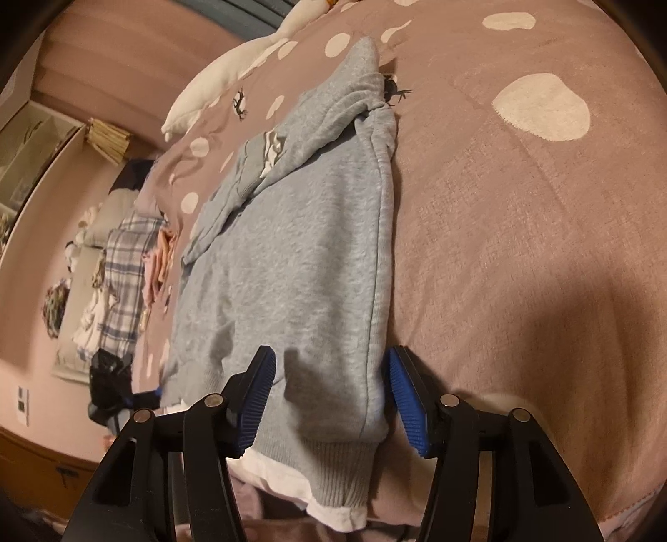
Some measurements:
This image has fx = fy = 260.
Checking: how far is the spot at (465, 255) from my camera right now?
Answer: Seen from the camera, the spot at (465, 255) lies at a depth of 9.4 cm.
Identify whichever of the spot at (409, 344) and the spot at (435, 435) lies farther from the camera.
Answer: Of the spot at (409, 344) and the spot at (435, 435), the more distant from the viewpoint is the spot at (409, 344).
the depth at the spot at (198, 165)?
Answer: Looking through the camera, the spot at (198, 165) is about 63.7 cm away.
